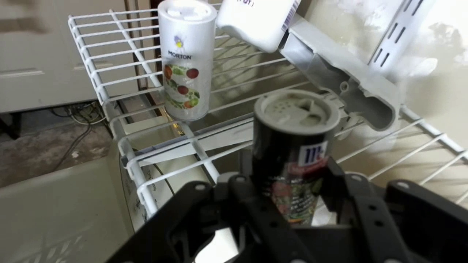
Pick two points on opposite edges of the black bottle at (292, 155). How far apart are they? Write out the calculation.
Physical span ≈ 3.7 cm
Edges: (252, 145), (326, 164)
Span in pixels = sqrt((326 - 252)^2 + (164 - 145)^2) = 76 px
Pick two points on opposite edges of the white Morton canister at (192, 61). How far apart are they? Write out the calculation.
Physical span ≈ 3.9 cm
Edges: (161, 61), (212, 61)
Span in pixels = 212 - 161 = 51 px
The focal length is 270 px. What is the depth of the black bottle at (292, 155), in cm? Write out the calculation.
Depth = focal length * physical span / span in pixels = 270 * 3.7 / 76 = 13.1 cm
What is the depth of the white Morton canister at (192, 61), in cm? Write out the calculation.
Depth = focal length * physical span / span in pixels = 270 * 3.9 / 51 = 20.6 cm
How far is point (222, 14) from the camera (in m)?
0.301
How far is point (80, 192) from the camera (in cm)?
50.6
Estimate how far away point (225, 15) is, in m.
0.299
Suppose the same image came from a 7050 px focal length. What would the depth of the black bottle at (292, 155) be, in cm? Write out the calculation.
Depth = focal length * physical span / span in pixels = 7050 * 3.7 / 76 = 343.2 cm
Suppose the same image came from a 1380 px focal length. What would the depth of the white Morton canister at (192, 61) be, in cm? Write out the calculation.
Depth = focal length * physical span / span in pixels = 1380 * 3.9 / 51 = 105.5 cm
